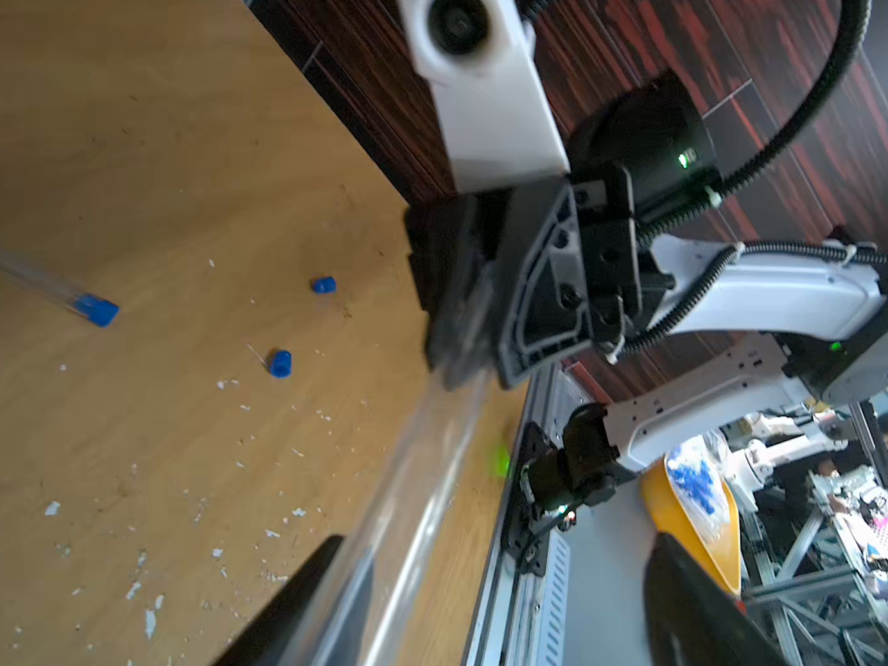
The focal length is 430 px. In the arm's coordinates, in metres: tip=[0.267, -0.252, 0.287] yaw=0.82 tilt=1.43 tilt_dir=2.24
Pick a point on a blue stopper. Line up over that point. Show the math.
Blue stopper: pixel (93, 308)
Spot straight below the gripper: below the picture
Error right in the picture ≈ -0.131 m
Error up in the picture ≈ 0.191 m
Picture right, in the arm's axes = (cos(yaw), sin(yaw)) = (cos(0.82), sin(0.82)) = (0.682, 0.731)
Picture up, in the arm's axes = (-sin(yaw), cos(yaw)) = (-0.731, 0.682)
Move = error right × picture right + error up × picture up = -0.131 × (0.682, 0.731) + 0.191 × (-0.731, 0.682) = (-0.229, 0.035) m
Target = tip + move = (0.267, -0.252) + (-0.229, 0.035) = (0.038, -0.217) m
Length of the move = √((-0.229)² + 0.035²) = 0.232 m
Lined up before the move (within 0.02 m)? 0.232 ≥ 0.02, so no
